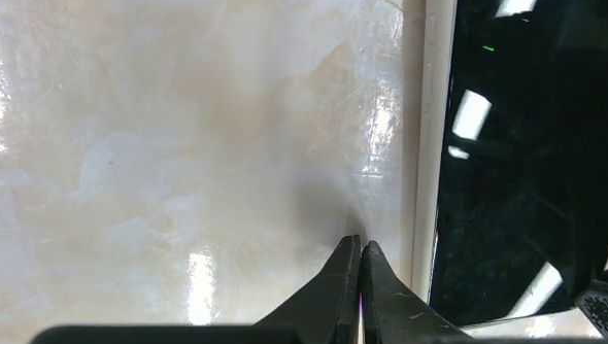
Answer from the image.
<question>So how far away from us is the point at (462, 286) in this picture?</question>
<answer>The camera is 6.2 inches from the point at (462, 286).</answer>
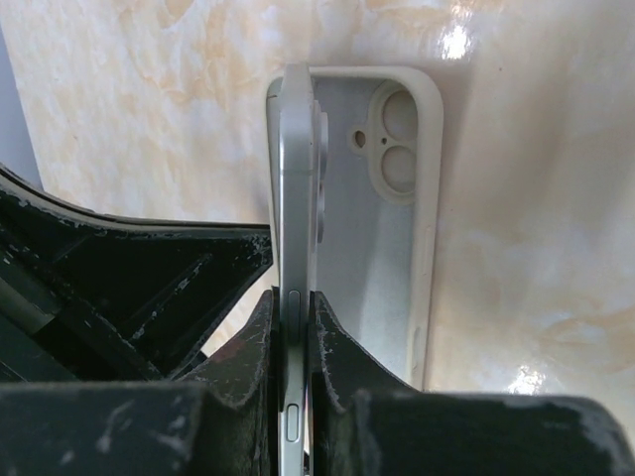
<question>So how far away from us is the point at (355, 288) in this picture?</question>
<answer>The camera is 7.3 inches from the point at (355, 288).</answer>
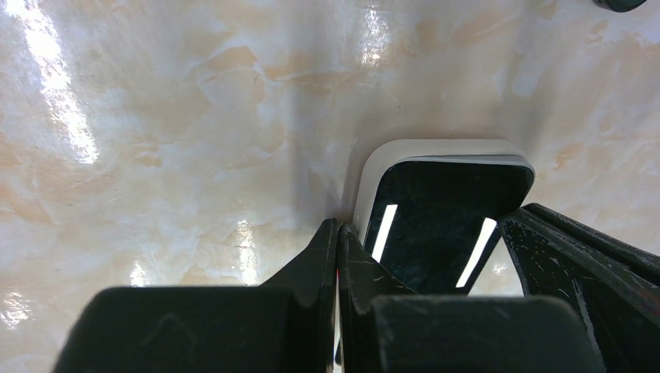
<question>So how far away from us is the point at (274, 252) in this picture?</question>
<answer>The camera is 6.0 inches from the point at (274, 252).</answer>
